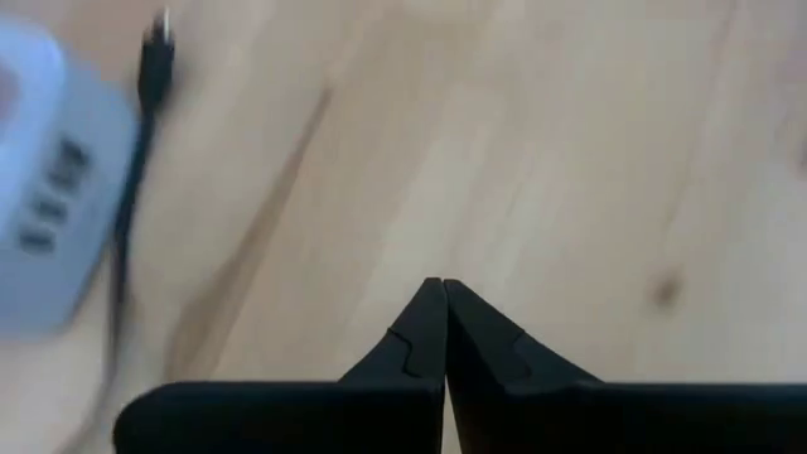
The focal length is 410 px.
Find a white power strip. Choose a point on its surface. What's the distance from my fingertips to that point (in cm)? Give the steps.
Where the fingertips would meet: pixel (444, 303), depth: about 11.0 cm
White power strip: pixel (68, 119), depth: about 12.9 cm
Forward = object depth - fingertip depth = 12.9 - 11.0 = 1.9 cm
Right of the fingertips: about -11.8 cm
Down from the fingertips: about -5.5 cm
Straight-line distance = sqrt(forward^2 + right^2 + down^2) = sqrt(1.9^2 + (-11.8)^2 + (-5.5)^2) = 13.2 cm
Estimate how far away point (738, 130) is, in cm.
14.3
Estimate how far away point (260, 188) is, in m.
0.149
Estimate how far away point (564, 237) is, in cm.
13.8
